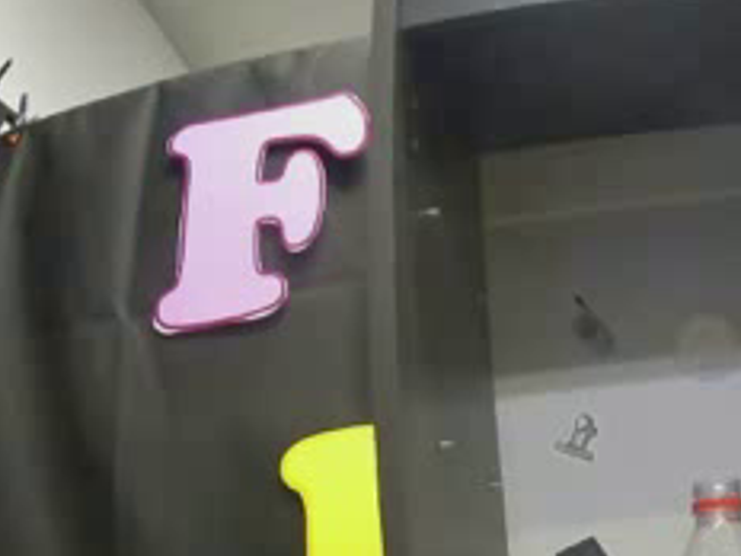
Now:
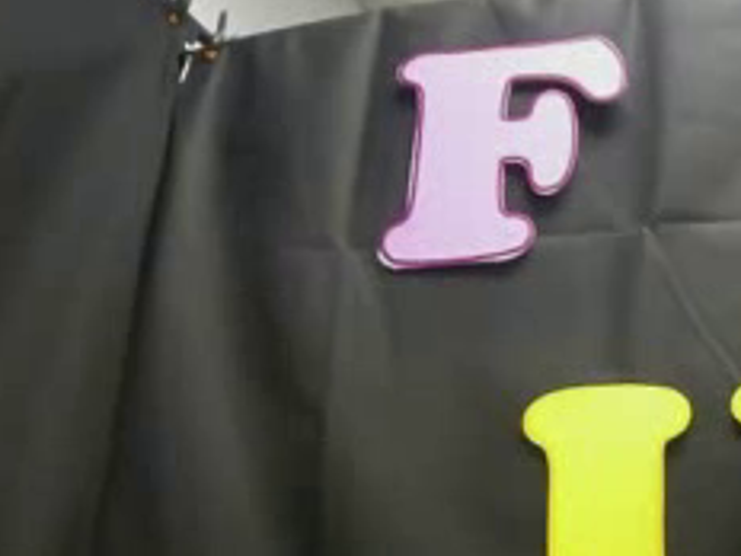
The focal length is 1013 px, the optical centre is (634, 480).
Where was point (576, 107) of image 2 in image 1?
[323, 163]
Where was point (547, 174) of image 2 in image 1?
[297, 231]
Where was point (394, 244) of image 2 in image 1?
[166, 310]
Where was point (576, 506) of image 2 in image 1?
[329, 543]
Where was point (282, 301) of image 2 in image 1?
[75, 372]
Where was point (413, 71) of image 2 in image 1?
[181, 142]
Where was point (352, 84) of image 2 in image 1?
[131, 158]
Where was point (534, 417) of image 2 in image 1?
[290, 463]
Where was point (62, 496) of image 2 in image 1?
out of view
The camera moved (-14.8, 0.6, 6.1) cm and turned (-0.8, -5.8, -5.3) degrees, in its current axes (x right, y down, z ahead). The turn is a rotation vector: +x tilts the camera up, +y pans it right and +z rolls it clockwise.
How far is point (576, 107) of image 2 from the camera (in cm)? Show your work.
Match in image 1: (323, 163)
Lens distortion: too large to triangulate
Depth by eye ≈ 111.7 cm
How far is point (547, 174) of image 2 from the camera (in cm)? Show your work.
Match in image 1: (297, 231)
Lens distortion: too large to triangulate
Depth by eye ≈ 107.9 cm
